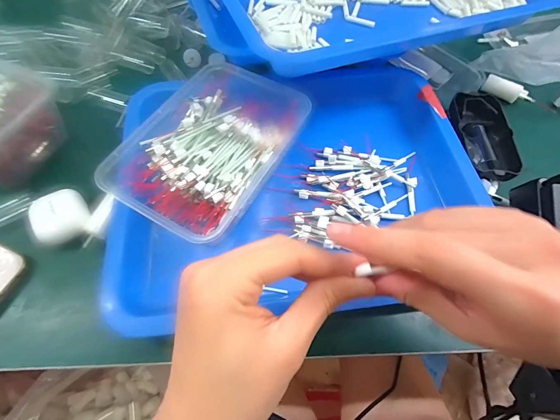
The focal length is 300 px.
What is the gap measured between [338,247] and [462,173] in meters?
0.139

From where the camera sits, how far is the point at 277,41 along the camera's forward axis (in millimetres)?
286

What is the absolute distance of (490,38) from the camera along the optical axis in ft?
1.406

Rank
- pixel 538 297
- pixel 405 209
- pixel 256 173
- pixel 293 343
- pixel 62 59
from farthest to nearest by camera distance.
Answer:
pixel 62 59 → pixel 405 209 → pixel 256 173 → pixel 293 343 → pixel 538 297

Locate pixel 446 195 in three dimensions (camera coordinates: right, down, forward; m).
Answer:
(0.164, -0.014, 0.296)

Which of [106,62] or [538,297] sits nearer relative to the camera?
[538,297]

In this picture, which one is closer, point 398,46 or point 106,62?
point 398,46

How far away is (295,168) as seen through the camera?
313mm

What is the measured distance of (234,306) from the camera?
0.123 meters

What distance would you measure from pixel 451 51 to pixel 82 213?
480 mm

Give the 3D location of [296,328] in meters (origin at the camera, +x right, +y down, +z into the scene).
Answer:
(0.007, 0.054, 0.138)

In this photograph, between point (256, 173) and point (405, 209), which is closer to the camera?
point (256, 173)

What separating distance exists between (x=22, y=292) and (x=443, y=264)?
322mm

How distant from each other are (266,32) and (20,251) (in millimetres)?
305

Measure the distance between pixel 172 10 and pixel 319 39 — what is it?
0.246m

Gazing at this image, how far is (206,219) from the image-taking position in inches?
10.89

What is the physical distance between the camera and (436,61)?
39.5 cm

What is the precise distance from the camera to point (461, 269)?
114 mm

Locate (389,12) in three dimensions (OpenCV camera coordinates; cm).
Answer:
(11.9, -21.4, 32.5)

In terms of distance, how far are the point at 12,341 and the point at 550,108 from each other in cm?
60.9

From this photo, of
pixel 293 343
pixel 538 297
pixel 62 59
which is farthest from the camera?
pixel 62 59

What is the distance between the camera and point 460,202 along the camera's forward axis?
11.17 inches

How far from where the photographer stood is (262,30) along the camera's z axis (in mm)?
295
